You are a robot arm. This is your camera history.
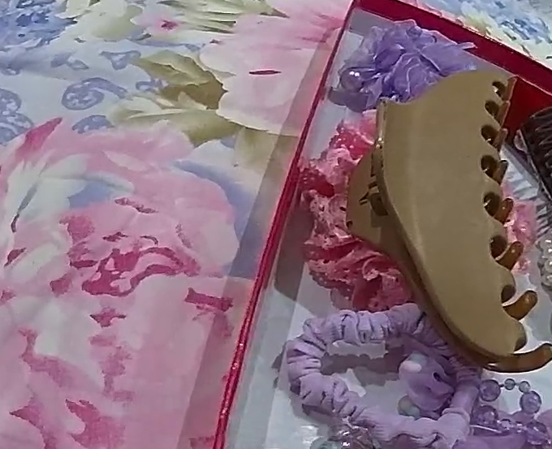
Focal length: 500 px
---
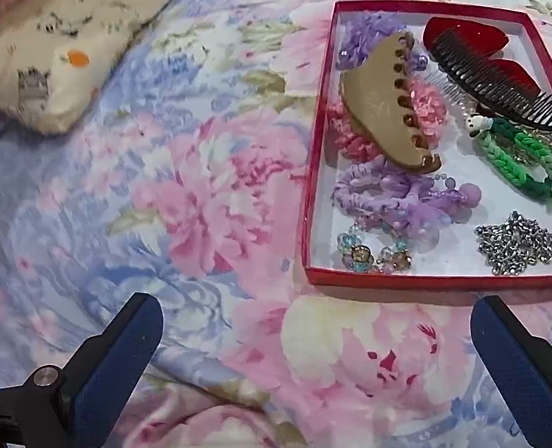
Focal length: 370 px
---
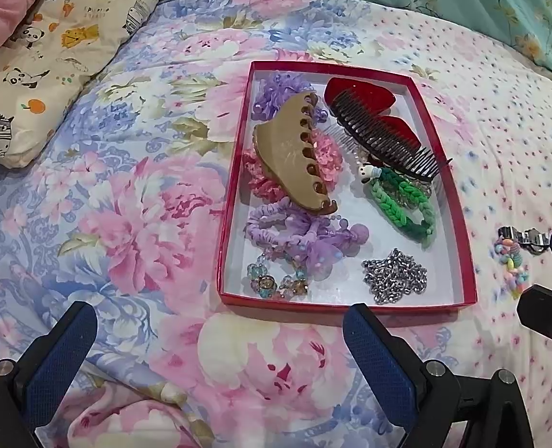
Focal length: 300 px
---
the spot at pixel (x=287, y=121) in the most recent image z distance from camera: 244 millimetres
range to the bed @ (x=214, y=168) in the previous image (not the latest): 291 millimetres
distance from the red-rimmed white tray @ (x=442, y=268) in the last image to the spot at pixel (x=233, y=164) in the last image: 213 millimetres
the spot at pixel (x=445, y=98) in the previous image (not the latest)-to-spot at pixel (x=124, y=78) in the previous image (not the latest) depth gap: 96 millimetres
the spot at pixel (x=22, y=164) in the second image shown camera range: 346 millimetres
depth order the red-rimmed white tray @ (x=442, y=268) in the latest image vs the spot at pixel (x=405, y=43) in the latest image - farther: The spot at pixel (x=405, y=43) in the latest image
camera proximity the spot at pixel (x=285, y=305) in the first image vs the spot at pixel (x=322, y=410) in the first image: The spot at pixel (x=322, y=410) in the first image
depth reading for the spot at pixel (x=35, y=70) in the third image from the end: 209 millimetres
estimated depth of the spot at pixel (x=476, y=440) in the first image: 126 millimetres
